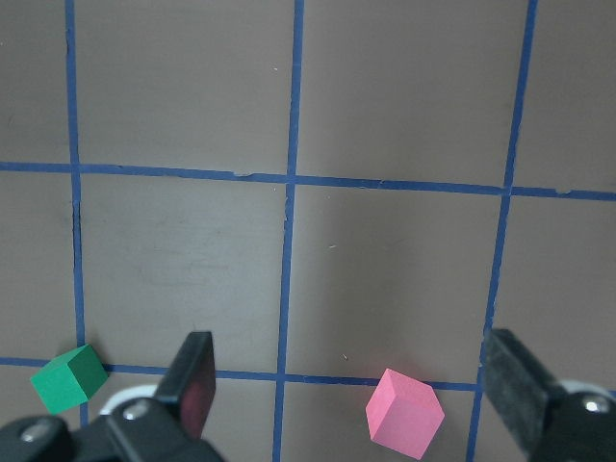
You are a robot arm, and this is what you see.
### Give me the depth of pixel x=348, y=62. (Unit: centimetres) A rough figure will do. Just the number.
47

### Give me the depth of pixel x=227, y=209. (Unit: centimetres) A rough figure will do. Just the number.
50

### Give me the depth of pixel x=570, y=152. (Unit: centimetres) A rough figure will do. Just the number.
49

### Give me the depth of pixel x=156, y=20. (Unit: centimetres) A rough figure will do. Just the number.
47

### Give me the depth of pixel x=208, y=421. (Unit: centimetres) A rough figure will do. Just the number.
55

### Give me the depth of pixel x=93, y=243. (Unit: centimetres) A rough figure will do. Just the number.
51

